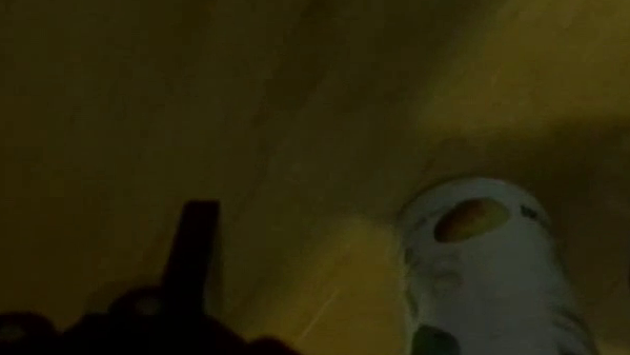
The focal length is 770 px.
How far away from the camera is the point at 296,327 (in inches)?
9.45

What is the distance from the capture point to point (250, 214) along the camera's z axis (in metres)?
0.21

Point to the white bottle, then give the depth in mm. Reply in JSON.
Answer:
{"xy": [487, 301], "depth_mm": 174}

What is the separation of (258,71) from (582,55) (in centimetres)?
7.5

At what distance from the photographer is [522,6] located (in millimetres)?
172

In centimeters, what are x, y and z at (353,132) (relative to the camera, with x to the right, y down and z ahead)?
(1.0, -1.1, 19.4)

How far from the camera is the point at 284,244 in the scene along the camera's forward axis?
218mm

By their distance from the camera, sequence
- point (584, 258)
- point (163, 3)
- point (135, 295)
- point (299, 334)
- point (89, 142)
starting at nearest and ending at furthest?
point (135, 295) → point (163, 3) → point (89, 142) → point (584, 258) → point (299, 334)

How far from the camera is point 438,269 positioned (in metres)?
0.19

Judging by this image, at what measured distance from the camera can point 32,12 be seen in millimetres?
170

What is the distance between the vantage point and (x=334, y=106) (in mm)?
189

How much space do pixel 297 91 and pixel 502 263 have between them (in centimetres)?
6.3

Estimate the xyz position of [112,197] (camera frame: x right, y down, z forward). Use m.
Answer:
(-0.055, 0.005, 0.207)

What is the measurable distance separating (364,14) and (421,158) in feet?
0.15

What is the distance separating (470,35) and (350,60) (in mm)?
28

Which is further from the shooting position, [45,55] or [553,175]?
[553,175]

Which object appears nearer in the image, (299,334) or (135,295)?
(135,295)

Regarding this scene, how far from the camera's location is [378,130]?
7.62 inches
